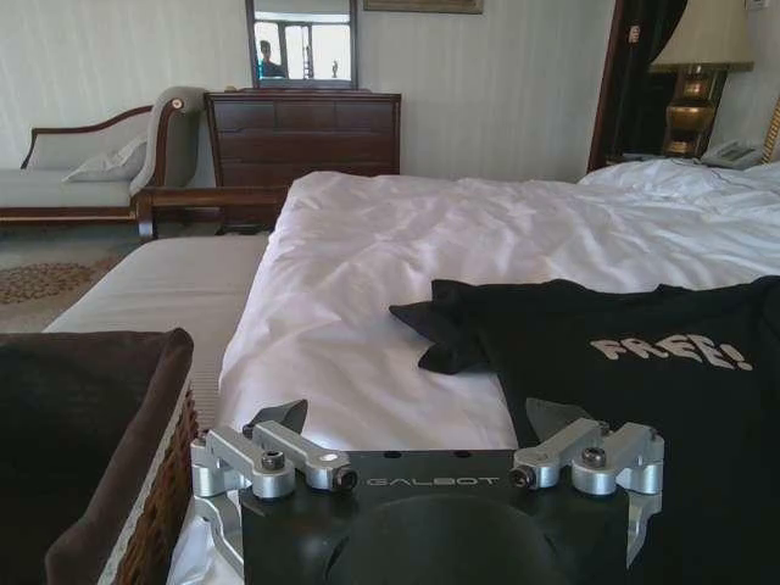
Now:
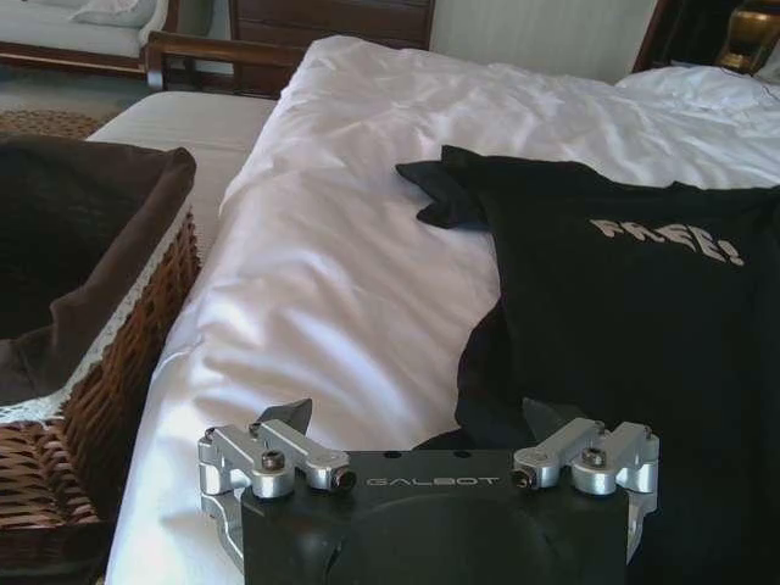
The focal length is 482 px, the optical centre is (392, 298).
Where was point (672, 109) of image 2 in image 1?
[635, 201]
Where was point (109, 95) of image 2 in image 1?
[101, 242]
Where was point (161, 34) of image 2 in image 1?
[151, 190]
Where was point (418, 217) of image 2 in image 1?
[420, 365]
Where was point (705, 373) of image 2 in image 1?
[754, 517]
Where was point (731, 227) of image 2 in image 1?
[728, 327]
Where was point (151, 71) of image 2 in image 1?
[142, 221]
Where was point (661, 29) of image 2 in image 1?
[606, 125]
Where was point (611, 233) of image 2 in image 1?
[614, 355]
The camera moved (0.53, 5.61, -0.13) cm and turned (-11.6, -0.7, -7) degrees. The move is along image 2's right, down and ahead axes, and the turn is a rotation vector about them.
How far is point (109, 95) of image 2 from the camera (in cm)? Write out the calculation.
Match in image 1: (101, 242)
Lens distortion: small
Without the rotation = (101, 242) rotated by (11.6, 0.7, 7) degrees = (109, 103)
Disparity in y = 103 - 95 = 8 px, too small to triangulate
Estimated depth ≈ 272.8 cm
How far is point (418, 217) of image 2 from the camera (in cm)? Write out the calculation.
Match in image 1: (420, 365)
Lens distortion: small
Without the rotation = (420, 365) rotated by (11.6, 0.7, 7) degrees = (423, 270)
Disparity in y = 270 - 217 = 53 px
Pixels from centre = 270 - 298 = -28 px
Depth = (focal length · move down - pixels from centre · move ahead) / disparity = (482 · 5.61 - (-28) · (-0.13)) / 53 = (2704.02 - 3.64) / 53 = 2700.38 / 53 = 51.0 cm
